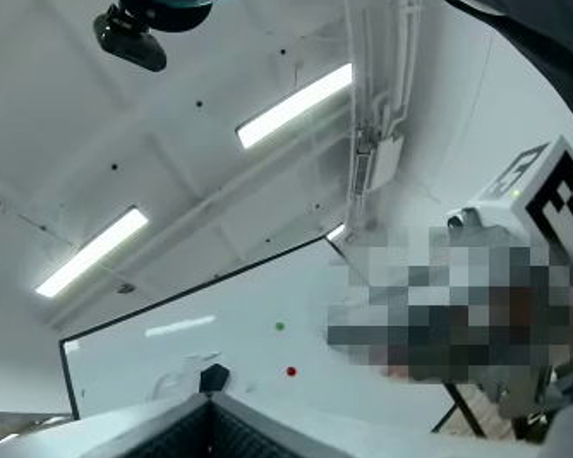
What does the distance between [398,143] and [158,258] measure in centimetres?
375.9

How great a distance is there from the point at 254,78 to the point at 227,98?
383 millimetres

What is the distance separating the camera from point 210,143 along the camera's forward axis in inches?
110.79

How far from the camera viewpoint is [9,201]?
1561 millimetres

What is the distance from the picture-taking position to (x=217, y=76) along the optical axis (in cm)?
239.2

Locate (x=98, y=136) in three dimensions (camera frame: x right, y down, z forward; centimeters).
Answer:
(-167.1, -93.7, 193.4)

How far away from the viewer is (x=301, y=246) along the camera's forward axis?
1200 millimetres

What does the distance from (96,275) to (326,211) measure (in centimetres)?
407.8

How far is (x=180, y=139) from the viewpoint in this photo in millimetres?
2555

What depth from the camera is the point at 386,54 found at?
286.8 centimetres

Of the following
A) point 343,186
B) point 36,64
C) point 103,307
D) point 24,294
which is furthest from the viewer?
point 343,186

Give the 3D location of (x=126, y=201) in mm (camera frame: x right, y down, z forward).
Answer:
(-1764, -354, 2524)

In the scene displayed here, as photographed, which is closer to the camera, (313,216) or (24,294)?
(24,294)

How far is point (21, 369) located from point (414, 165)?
6361 millimetres

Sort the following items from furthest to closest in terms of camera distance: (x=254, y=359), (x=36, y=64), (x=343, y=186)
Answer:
1. (x=343, y=186)
2. (x=36, y=64)
3. (x=254, y=359)

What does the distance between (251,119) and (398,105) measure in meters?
2.059

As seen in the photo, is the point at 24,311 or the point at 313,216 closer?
the point at 24,311

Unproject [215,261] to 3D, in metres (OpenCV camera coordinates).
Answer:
(-1.112, 0.517, 3.991)

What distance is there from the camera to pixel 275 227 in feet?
14.453

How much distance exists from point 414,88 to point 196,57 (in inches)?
97.13

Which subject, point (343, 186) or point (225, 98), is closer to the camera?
point (225, 98)

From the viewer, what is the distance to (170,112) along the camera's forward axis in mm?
2298

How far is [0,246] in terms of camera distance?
1.593m
